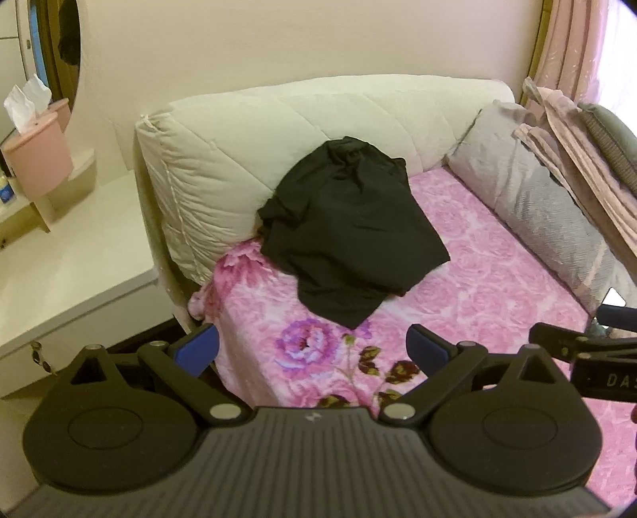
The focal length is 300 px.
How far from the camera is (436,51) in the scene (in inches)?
24.81

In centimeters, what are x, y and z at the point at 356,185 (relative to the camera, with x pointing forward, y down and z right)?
(53.1, -14.0, 7.2)

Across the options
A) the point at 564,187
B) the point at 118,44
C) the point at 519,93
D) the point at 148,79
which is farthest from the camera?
the point at 519,93

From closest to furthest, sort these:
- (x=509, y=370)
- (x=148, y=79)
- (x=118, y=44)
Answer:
(x=509, y=370) → (x=118, y=44) → (x=148, y=79)

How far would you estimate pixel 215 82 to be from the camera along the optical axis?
1.554 ft

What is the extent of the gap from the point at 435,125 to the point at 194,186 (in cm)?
58.5

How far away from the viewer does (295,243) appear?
0.54 metres

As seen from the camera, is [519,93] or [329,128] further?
[519,93]

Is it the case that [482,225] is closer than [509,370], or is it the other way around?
[509,370]

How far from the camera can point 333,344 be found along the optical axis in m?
0.50

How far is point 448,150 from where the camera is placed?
2.375ft

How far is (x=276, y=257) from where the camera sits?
1.847 ft

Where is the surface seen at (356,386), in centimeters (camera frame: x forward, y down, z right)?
(45.8, 20.4, 6.5)

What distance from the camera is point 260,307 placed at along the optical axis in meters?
0.53

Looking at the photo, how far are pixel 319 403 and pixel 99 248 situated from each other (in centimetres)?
46.2

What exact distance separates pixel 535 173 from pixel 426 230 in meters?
0.35

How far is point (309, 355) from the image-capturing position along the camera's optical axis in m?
0.49

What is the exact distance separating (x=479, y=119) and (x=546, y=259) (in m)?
0.40

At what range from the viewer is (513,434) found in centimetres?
4.5

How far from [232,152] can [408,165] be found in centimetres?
44.4

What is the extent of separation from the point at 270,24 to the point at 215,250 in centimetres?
47.1

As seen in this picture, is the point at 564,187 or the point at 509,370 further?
the point at 564,187

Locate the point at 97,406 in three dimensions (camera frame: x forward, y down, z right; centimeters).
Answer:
(5.2, 3.5, -5.4)
